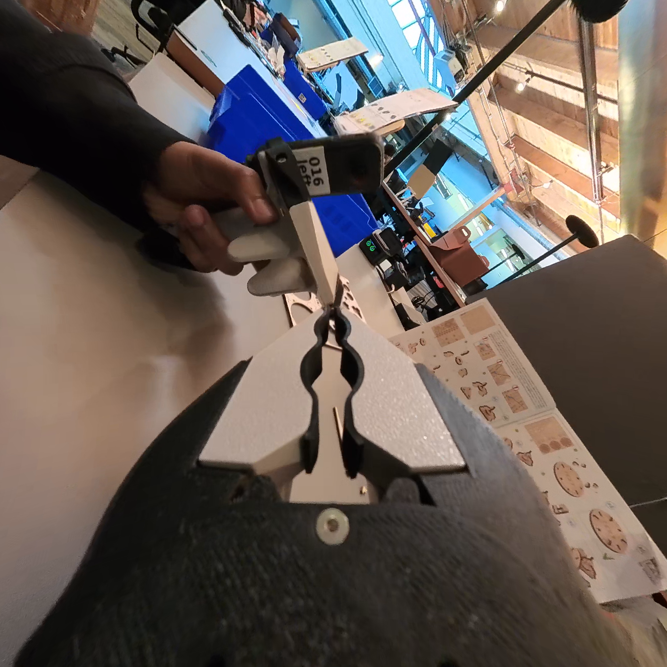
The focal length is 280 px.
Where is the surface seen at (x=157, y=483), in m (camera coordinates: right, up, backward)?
(-0.038, -0.032, -0.060)

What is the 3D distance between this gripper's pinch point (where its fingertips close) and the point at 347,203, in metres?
0.370

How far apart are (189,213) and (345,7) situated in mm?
6787

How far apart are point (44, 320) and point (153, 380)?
60 millimetres

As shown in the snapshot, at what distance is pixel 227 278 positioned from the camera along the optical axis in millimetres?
277

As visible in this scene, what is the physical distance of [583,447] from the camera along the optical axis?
336mm

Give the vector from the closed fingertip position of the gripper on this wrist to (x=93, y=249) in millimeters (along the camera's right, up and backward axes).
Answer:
(-163, 42, -37)

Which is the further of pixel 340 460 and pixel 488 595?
pixel 340 460

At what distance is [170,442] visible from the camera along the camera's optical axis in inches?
2.69

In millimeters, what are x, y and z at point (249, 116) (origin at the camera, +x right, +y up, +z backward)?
(-107, 275, -355)

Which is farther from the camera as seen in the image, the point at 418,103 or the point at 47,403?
the point at 418,103

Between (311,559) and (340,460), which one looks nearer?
(311,559)

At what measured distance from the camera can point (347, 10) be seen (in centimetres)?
455.6

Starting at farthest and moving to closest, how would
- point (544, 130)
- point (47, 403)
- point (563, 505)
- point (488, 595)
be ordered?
1. point (544, 130)
2. point (563, 505)
3. point (47, 403)
4. point (488, 595)

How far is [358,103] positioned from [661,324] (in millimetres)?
4926

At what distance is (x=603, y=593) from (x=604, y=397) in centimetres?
21.3

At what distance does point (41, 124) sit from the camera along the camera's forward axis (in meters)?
0.178

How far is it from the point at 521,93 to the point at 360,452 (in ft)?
23.977

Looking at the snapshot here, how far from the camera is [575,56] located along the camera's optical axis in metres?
3.511

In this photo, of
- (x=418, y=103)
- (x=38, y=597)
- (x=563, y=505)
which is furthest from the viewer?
(x=418, y=103)

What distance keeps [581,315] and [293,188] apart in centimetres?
47.9

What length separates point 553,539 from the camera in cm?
5.2

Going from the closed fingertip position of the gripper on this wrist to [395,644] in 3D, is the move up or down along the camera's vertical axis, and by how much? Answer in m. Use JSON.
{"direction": "down", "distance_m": 0.057}

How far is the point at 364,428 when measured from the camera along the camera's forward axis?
7.2 centimetres

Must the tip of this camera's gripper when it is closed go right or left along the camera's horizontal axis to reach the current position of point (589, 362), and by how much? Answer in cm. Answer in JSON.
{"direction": "right", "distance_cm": 35.7}

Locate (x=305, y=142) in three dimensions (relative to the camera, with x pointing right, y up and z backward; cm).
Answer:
(-2.3, 15.7, -23.1)

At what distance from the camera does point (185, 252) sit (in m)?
0.205
